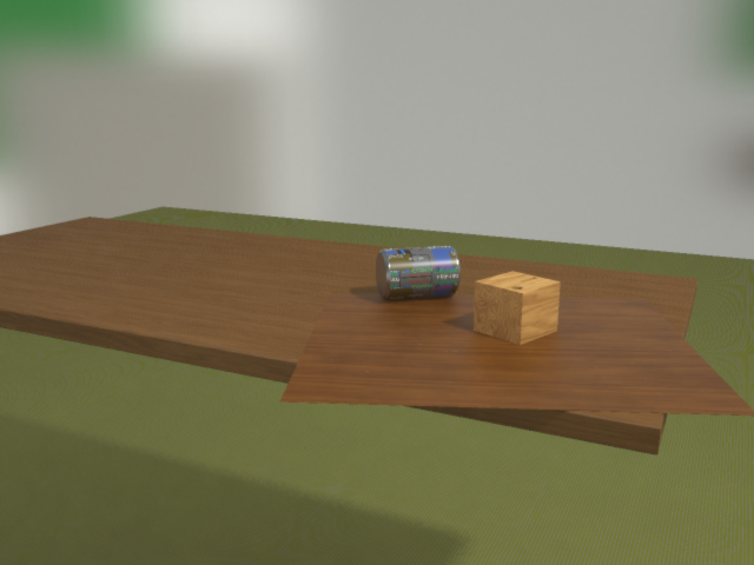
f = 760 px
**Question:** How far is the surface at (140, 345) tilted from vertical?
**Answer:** approximately 0 degrees

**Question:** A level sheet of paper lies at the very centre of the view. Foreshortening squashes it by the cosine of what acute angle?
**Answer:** approximately 75 degrees

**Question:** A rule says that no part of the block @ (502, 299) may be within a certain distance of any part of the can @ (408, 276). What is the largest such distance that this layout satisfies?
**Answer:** approximately 4 inches

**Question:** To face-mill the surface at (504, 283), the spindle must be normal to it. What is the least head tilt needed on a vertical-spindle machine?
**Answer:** approximately 2 degrees

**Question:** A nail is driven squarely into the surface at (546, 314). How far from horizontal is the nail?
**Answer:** approximately 0 degrees

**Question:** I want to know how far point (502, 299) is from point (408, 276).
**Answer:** approximately 7 inches

